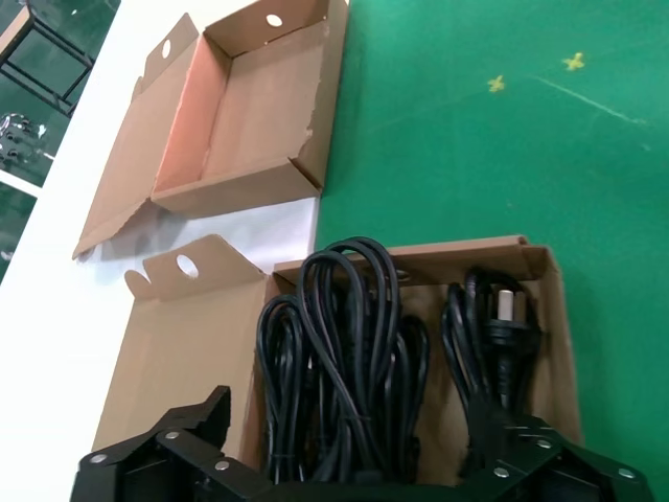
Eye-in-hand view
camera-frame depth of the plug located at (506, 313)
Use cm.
22.3 cm
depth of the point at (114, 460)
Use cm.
10.0 cm
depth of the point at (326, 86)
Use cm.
38.6 cm
